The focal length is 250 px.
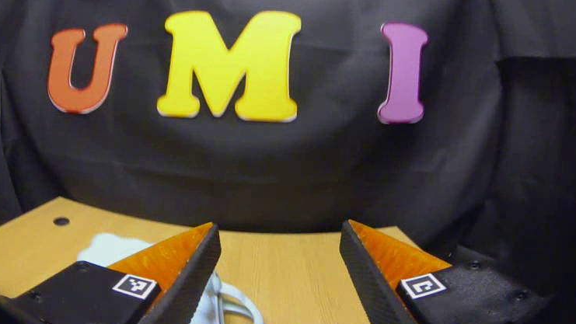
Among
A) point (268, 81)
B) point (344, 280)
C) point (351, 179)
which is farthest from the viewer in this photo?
point (351, 179)

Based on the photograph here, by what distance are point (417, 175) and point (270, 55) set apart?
525 millimetres

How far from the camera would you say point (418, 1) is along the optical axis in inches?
19.04

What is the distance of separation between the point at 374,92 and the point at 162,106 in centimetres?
50.7

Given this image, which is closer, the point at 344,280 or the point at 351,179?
the point at 344,280

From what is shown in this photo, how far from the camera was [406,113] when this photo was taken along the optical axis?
56.2 cm

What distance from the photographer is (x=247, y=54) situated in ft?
1.631

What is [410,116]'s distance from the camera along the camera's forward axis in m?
0.565

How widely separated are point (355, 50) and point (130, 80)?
56.6 cm

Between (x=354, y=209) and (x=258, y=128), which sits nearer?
(x=258, y=128)

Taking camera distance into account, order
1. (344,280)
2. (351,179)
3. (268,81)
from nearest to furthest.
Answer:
(344,280), (268,81), (351,179)

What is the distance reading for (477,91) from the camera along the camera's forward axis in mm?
543

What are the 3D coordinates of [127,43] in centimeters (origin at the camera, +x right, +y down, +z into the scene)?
(-41.8, -32.3, 46.5)

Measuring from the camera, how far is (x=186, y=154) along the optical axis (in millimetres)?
553

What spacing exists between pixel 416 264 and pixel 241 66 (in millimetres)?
532

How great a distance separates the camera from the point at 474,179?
2.003 ft

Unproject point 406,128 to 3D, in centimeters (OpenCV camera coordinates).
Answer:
(30.5, -8.7, 57.6)

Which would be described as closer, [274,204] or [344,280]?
[344,280]

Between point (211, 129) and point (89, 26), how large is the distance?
53.6cm

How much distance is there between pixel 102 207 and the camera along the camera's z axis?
585 millimetres

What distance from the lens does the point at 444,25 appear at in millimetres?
497

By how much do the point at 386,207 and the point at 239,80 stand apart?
0.539 m

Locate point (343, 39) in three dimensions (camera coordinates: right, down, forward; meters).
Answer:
(0.133, -0.324, 0.505)
